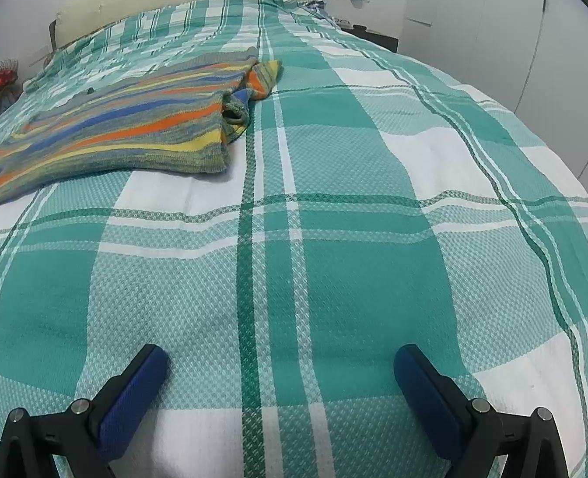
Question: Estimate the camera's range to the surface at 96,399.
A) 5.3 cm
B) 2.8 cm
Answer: A

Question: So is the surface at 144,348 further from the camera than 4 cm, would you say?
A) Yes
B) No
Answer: A

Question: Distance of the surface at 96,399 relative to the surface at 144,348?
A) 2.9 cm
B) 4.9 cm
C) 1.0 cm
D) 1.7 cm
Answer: A

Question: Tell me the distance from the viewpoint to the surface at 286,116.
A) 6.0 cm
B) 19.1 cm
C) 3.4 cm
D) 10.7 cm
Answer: B

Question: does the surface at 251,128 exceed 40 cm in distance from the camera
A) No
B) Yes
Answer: A

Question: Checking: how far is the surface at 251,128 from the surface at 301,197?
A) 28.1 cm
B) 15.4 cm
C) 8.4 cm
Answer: C

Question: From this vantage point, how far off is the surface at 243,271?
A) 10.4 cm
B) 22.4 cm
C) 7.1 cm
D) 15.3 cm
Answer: A

